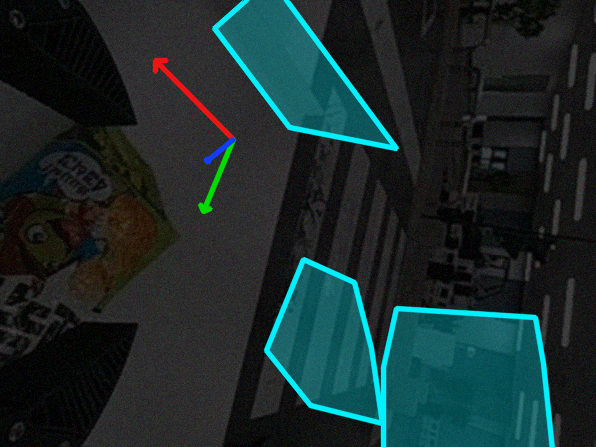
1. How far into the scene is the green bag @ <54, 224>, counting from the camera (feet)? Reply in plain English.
Relative to the camera, the green bag @ <54, 224> sits at a depth of 0.9 ft.
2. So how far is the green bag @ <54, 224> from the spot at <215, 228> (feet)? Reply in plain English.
The straight-line distance between the green bag @ <54, 224> and the spot at <215, 228> is 0.9 ft.
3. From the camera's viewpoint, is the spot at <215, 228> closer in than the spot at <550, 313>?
Yep.
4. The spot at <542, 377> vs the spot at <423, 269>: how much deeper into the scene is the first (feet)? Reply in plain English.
The depth of the spot at <542, 377> exceeds that of the spot at <423, 269> by 4.4 ft.
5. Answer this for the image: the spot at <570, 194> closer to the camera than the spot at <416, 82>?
Nope.
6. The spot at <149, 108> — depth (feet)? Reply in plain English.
The spot at <149, 108> sits 1.4 ft from the camera.
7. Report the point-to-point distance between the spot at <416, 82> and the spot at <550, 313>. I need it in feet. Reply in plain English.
The vector from the spot at <416, 82> to the spot at <550, 313> has a length of 21.3 ft.
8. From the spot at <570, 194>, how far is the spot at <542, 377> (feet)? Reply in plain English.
The vector from the spot at <570, 194> to the spot at <542, 377> has a length of 12.9 ft.
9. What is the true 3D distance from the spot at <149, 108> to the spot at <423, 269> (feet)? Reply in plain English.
Taking depth into account, the spot at <149, 108> and the spot at <423, 269> are 24.8 ft apart.
